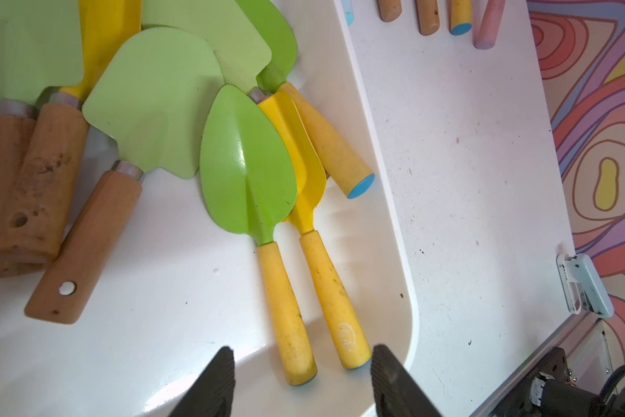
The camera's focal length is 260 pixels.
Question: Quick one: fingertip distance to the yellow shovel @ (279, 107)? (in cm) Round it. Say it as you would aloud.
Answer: sixteen centimetres

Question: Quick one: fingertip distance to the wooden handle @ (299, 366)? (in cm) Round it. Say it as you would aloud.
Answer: eleven centimetres

